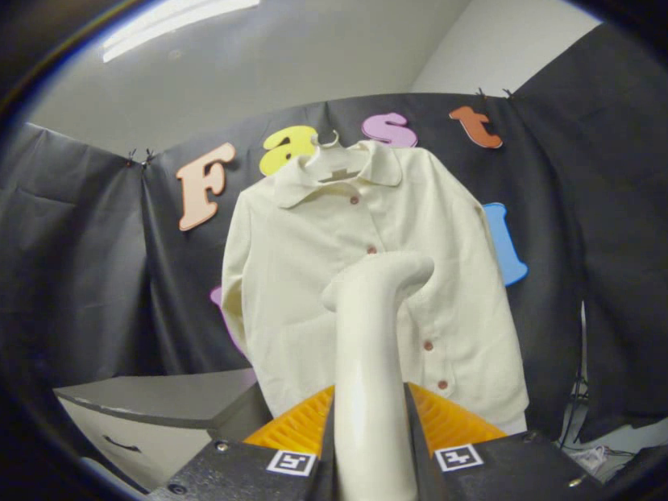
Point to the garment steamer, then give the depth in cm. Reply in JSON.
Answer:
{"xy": [374, 375], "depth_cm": 10.4}

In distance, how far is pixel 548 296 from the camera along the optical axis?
0.608 m

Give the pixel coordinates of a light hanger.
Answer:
(330, 163)

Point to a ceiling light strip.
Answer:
[184, 16]

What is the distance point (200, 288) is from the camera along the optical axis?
79.1 centimetres

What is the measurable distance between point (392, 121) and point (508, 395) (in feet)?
3.417

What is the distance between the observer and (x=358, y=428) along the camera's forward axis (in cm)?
8.0

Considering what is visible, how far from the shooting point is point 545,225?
0.666 meters

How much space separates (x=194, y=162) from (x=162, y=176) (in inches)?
7.18

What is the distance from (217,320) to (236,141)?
76.2 centimetres

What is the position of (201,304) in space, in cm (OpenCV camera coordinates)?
(-44.4, 19.1, 78.1)

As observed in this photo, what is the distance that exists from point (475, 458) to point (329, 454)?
2.04 inches

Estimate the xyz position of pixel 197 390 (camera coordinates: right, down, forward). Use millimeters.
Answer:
(-247, 258, 345)

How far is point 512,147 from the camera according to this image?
2.634 ft

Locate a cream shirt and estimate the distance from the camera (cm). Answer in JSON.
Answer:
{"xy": [297, 268], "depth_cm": 39.3}

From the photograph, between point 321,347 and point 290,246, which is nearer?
point 321,347

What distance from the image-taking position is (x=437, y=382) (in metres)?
0.307

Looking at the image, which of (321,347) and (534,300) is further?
(534,300)

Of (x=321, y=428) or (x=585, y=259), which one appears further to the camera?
(x=585, y=259)

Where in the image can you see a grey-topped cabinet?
(160,423)

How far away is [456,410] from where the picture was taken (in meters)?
0.089

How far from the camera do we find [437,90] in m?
1.723
